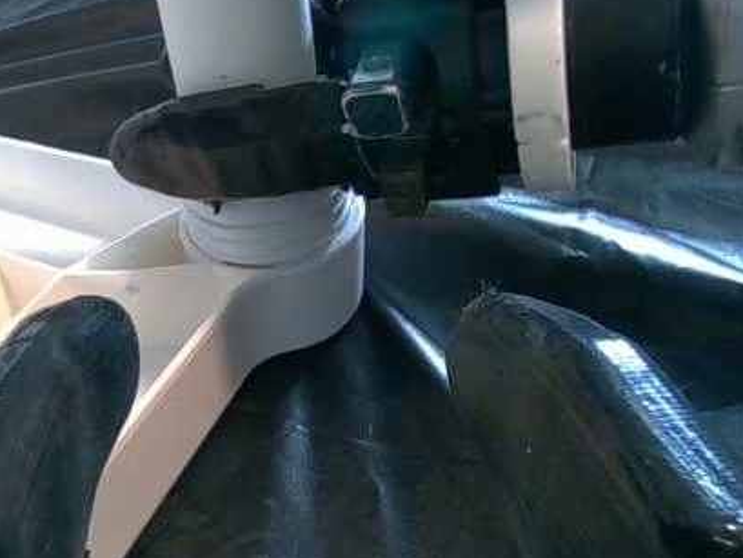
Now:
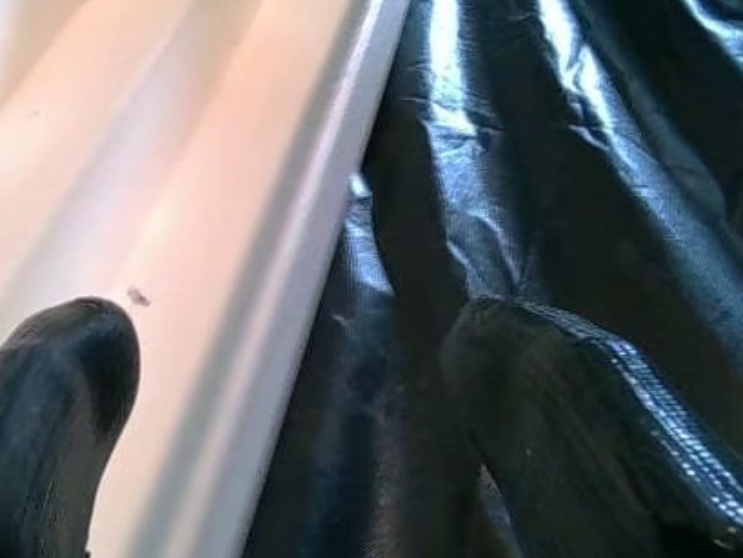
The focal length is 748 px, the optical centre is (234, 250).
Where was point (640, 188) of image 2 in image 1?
out of view
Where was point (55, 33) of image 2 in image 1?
hidden
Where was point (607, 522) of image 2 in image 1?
on the gripper
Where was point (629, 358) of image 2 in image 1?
on the gripper
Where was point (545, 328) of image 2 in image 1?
on the gripper
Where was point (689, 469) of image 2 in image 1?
on the gripper
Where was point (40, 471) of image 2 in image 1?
on the gripper
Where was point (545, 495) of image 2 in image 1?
on the gripper
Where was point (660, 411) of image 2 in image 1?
on the gripper
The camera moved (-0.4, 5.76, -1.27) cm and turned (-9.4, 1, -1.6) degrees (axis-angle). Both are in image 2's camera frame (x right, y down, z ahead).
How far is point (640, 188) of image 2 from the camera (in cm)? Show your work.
In image 1: out of view, so can't triangulate
Estimated depth ≈ 17.9 cm
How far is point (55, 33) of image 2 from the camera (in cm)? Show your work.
In image 1: hidden, so can't triangulate
Estimated depth ≈ 22.1 cm
